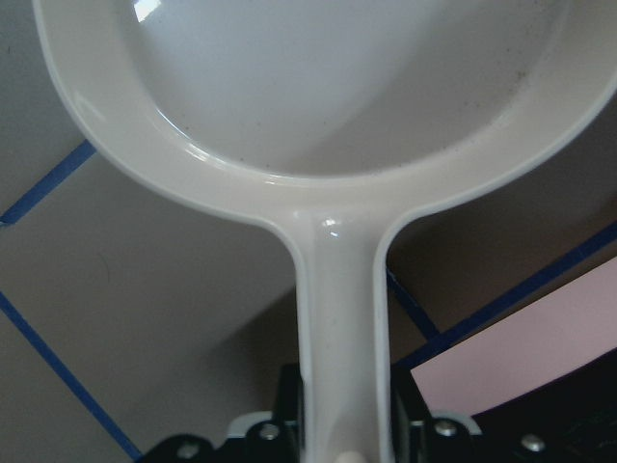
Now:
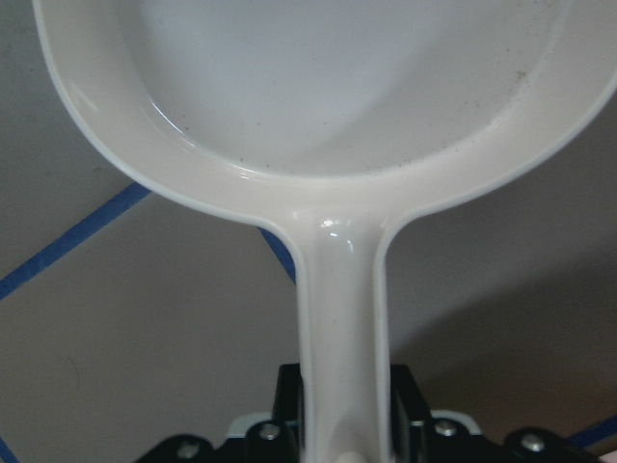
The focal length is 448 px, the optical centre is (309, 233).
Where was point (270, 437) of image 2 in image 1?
on the gripper
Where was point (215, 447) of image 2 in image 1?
on the gripper
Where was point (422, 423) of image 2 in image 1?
on the gripper
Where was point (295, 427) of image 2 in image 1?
on the gripper
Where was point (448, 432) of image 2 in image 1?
on the gripper
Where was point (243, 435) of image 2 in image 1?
on the gripper
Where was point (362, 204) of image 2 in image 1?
moved
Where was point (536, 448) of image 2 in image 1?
on the gripper
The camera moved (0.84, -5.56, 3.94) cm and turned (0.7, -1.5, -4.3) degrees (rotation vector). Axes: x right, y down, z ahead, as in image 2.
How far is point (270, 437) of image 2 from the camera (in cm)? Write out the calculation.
Match in image 1: it moves with the camera, so can't triangulate
Depth by eye ≈ 11.0 cm
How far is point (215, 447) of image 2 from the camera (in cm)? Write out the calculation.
Match in image 1: it moves with the camera, so can't triangulate
Depth by eye ≈ 25.6 cm
